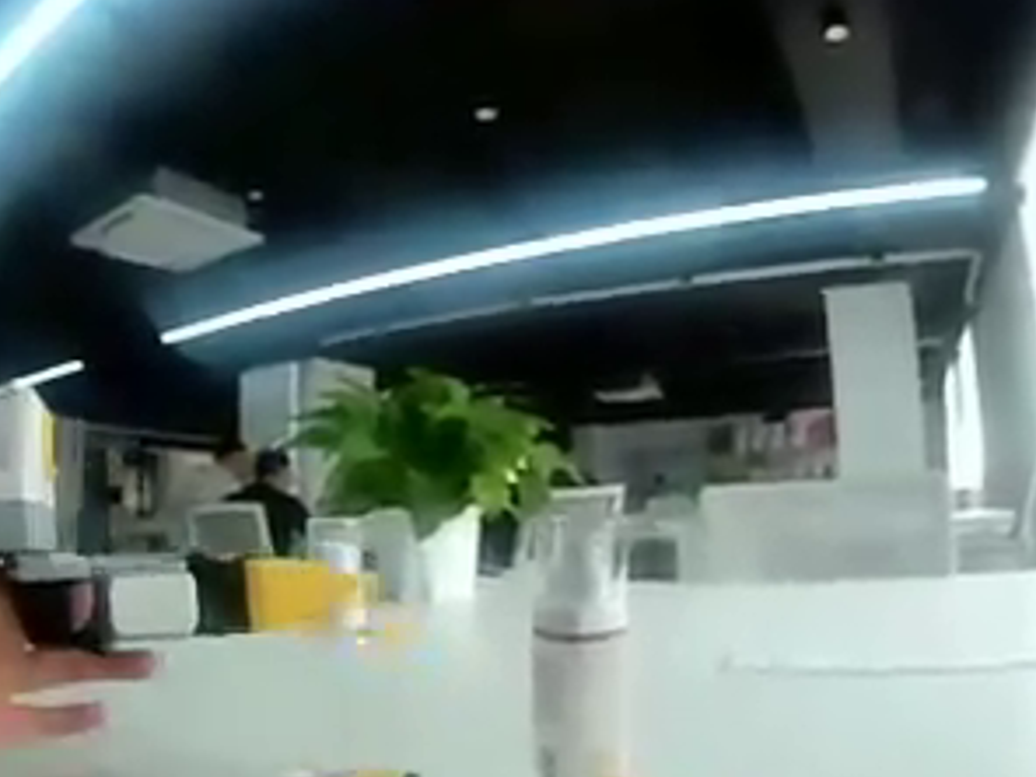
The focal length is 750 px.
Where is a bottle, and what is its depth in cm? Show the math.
Position in the image: (579, 652)
Opposite edges: (533, 680), (628, 680)
Apparent size = 628 - 533 = 95 px
True size ≈ 3.3 cm
Distance from the camera = focal length × true size / apparent size = 750 × 3.3 / 95 = 26.1 cm
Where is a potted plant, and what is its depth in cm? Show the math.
Position in the image: (439, 449)
Opposite edges: (344, 385), (492, 512)
Apparent size = √((492 - 344)² + (512 - 385)²) = 195 px
True size ≈ 26.4 cm
Distance from the camera = focal length × true size / apparent size = 750 × 26.4 / 195 = 101.5 cm
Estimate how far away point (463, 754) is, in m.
0.355
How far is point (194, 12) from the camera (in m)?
2.328
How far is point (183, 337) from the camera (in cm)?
511.0
